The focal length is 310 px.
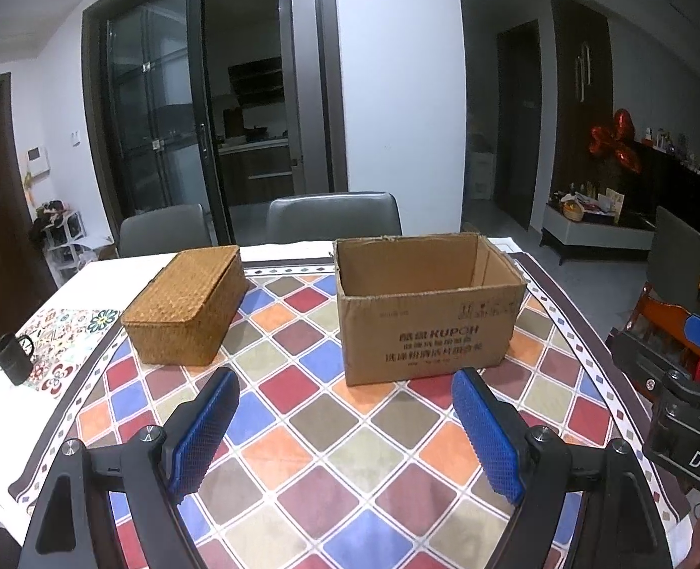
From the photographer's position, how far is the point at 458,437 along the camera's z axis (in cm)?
32.6

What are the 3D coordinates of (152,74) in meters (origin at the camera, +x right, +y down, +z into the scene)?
(-1.104, -1.192, 1.182)

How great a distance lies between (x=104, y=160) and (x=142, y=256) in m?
1.222

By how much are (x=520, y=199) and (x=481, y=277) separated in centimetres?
287.9

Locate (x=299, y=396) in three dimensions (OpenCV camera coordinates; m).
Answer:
(-0.068, 0.151, 0.396)

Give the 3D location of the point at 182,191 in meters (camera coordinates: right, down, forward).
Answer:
(-0.989, -0.551, 1.590)

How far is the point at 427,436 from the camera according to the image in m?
0.331

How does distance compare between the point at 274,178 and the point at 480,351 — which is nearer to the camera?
the point at 480,351

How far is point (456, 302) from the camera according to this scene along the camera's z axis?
33.4cm

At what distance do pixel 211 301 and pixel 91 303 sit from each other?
49.5 centimetres

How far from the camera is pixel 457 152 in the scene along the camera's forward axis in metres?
1.364

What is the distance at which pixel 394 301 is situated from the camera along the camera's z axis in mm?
328

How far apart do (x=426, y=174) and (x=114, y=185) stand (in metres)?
1.905

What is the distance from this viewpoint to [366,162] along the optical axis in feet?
4.611

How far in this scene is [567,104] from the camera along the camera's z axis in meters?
1.692

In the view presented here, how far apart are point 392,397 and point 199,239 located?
0.805m

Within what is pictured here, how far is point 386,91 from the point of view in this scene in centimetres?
121.7

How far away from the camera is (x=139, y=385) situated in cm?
40.2

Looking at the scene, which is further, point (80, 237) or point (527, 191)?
point (527, 191)

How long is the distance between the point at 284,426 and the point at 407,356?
17.8 centimetres

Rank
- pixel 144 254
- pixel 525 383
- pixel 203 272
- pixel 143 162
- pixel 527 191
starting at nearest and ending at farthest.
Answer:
1. pixel 525 383
2. pixel 203 272
3. pixel 144 254
4. pixel 143 162
5. pixel 527 191

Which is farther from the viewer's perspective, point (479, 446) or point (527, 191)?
point (527, 191)

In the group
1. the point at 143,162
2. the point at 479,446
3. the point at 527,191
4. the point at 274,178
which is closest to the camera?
the point at 479,446
